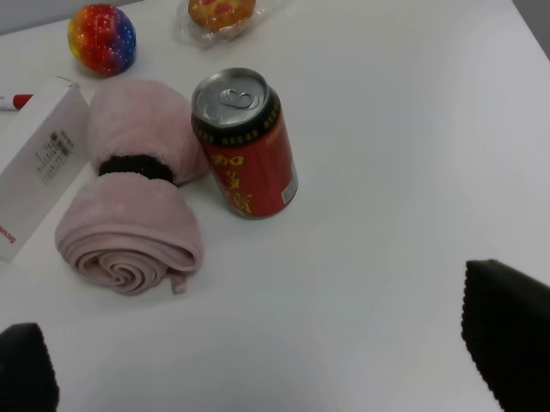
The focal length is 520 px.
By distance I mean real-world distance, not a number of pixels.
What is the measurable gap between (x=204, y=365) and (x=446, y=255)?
0.603 ft

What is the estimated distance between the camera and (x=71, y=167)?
0.446m

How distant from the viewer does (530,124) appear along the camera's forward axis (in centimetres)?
43.0

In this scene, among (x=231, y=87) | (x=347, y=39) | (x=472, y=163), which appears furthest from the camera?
(x=347, y=39)

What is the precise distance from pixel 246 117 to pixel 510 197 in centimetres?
21.4

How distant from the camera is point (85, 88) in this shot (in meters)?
0.550

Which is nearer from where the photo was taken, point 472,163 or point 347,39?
point 472,163

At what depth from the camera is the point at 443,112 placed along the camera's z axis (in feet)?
1.484

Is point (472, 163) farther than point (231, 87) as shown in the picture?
Yes

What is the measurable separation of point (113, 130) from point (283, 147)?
13.2cm

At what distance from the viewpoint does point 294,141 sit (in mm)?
456

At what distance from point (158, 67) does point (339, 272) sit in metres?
0.313

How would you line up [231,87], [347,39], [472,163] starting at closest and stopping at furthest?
[231,87], [472,163], [347,39]

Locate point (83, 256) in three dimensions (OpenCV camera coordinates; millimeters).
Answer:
(-119, 30, 328)

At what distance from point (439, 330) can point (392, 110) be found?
20.9 centimetres

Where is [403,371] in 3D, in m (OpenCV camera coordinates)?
(0.081, 0.100, 0.322)

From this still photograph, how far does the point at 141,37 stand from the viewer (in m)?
0.584

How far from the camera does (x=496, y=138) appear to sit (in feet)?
1.399

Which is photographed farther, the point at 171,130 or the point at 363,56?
the point at 363,56

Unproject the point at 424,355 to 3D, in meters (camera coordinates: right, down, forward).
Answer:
(0.095, 0.092, 0.327)

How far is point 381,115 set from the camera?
0.461 meters

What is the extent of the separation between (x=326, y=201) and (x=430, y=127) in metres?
0.116

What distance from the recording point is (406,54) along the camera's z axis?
0.505 meters
